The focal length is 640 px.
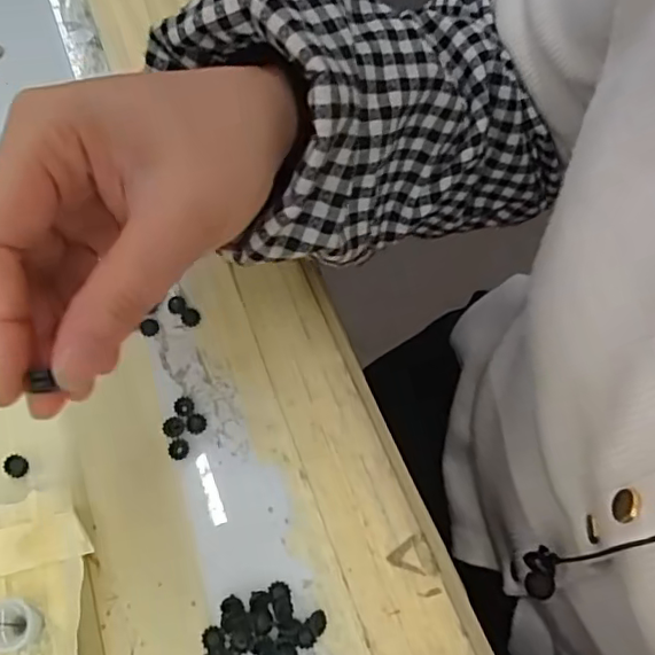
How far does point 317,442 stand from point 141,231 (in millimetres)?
119

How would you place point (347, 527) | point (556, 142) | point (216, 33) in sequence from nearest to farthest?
point (216, 33)
point (347, 527)
point (556, 142)

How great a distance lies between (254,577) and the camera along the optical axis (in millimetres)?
234

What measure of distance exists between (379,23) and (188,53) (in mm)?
73

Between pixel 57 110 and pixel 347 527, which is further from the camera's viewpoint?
pixel 347 527

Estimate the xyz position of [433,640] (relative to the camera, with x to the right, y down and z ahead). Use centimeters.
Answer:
(3.5, 10.9, 23.0)

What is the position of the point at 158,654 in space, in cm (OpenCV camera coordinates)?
(-6.0, 11.6, 21.9)

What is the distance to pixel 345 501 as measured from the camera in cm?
24.8

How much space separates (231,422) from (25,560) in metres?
0.093

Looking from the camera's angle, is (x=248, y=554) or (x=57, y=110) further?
(x=248, y=554)

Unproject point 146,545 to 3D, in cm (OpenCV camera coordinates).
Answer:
(-6.9, 8.2, 23.3)

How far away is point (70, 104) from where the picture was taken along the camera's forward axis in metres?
0.173

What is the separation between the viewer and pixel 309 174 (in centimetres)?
20.7

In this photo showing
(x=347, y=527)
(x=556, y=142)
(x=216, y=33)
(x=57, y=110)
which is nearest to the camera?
(x=57, y=110)

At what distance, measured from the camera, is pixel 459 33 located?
0.964ft

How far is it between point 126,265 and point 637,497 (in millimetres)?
174

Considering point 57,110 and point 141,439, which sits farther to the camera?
point 141,439

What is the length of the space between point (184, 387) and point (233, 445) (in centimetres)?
3.3

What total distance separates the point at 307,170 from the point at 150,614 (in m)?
0.165

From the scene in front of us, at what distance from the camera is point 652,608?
22.5cm

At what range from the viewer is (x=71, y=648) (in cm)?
18.6

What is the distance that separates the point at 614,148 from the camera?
23.2cm

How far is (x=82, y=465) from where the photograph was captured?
0.803 feet
